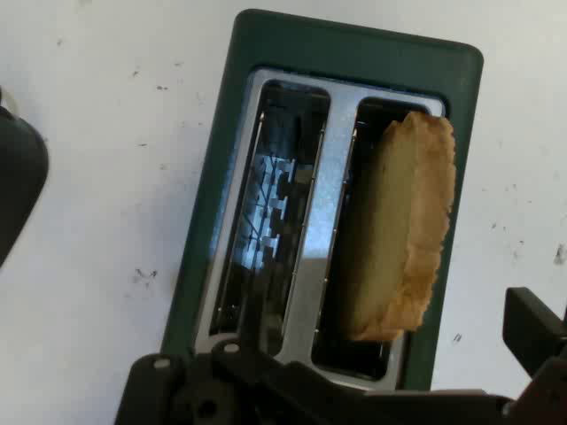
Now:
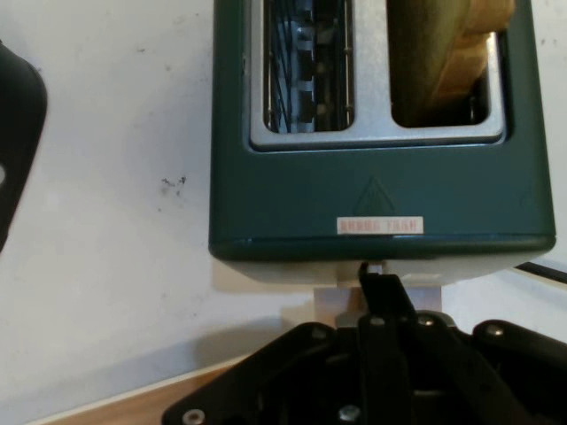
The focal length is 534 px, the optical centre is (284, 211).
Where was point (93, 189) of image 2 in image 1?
[72, 263]
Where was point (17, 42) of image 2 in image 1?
[31, 107]
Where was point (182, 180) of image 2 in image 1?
[154, 273]
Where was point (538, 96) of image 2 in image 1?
[429, 370]
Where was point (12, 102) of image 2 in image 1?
[14, 181]
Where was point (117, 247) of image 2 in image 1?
[81, 322]
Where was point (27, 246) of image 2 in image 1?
[3, 302]
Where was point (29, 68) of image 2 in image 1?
[36, 140]
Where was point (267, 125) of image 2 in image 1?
[212, 334]
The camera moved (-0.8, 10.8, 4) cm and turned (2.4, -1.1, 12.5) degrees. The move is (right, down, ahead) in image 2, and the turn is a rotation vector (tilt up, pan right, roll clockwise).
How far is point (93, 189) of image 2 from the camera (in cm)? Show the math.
Match in image 1: (72, 263)
Lens distortion: small
With the camera's turn undone = (72, 263) rotated by (-2.4, 1.1, -12.5) degrees = (101, 329)
Parallax in y = 329 - 189 = 140 px
Pixels from centre = 329 - 211 = 118 px
Depth = (focal length * move down - pixels from centre * move ahead) / parallax = (534 * 10.8 - 118 * 4) / 140 = (5767.2 - 472) / 140 = 5295.2 / 140 = 37.8 cm
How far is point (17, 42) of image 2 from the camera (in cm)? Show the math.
Match in image 1: (31, 107)
Lens distortion: small
With the camera's turn undone = (31, 107) rotated by (-2.4, 1.1, -12.5) degrees = (31, 186)
Parallax in y = 186 - 42 = 144 px
Pixels from centre = 186 - 211 = -25 px
Depth = (focal length * move down - pixels from centre * move ahead) / parallax = (534 * 10.8 - (-25) * 4) / 144 = (5767.2 - (-100)) / 144 = 5867.2 / 144 = 40.7 cm
